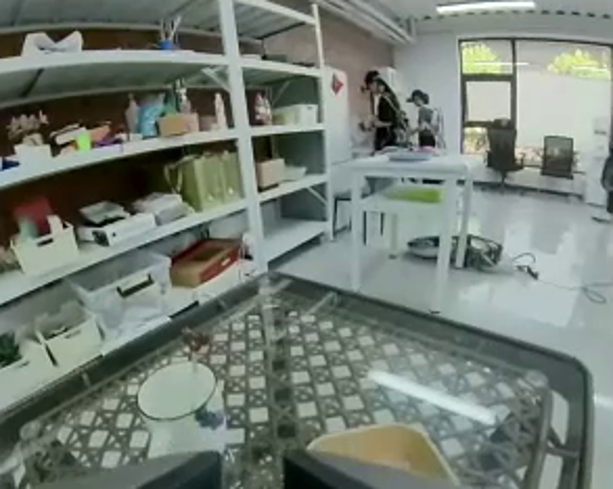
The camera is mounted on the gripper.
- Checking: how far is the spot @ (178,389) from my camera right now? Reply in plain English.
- The depth of the spot @ (178,389) is 0.26 meters.
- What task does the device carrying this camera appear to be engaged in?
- Possibly handling items on a table
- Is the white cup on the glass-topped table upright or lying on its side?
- The white cup is standing upright.
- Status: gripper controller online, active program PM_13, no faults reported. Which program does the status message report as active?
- PM_13
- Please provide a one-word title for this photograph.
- Workspace
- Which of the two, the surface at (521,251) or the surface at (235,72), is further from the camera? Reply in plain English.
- Between the surface at (521,251) and the surface at (235,72), the more distant from the lens is the surface at (521,251).
